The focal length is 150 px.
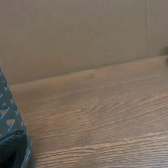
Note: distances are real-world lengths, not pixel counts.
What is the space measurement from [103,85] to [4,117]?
0.325 m

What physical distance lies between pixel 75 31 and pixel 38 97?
0.277 meters

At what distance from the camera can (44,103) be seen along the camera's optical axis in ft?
1.618

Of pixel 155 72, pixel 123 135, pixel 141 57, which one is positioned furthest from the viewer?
pixel 141 57

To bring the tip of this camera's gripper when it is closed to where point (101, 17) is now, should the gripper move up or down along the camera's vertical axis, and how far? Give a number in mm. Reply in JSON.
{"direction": "up", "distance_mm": 277}

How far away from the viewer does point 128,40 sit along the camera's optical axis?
575mm

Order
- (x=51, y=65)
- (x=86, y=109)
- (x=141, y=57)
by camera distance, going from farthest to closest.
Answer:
(x=51, y=65) > (x=141, y=57) > (x=86, y=109)

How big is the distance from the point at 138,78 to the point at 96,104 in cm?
17.1

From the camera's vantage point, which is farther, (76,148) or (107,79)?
(107,79)

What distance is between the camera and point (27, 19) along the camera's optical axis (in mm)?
587

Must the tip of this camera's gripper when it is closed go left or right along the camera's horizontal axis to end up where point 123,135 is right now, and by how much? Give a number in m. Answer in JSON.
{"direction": "right", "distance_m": 0.069}

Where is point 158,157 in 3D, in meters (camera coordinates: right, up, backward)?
(0.126, -0.123, -0.238)

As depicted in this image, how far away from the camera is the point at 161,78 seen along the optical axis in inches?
17.18

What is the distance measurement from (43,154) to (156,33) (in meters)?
0.542

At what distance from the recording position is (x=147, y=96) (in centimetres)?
38.3

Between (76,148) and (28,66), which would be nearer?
(76,148)

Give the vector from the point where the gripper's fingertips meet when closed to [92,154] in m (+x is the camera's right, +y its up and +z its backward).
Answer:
(0.004, -0.099, -0.189)

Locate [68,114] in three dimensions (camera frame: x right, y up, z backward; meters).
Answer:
(-0.040, -0.080, -0.413)

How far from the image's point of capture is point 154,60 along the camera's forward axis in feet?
1.808

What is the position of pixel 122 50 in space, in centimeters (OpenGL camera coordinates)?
(15.3, 13.6, -59.5)

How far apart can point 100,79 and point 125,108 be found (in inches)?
7.47

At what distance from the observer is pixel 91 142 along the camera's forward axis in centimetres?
30.9

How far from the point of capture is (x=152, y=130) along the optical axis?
28.9 cm

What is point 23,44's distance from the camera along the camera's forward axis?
0.633 meters

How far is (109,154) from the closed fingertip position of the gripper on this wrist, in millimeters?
204

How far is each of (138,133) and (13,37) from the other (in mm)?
578
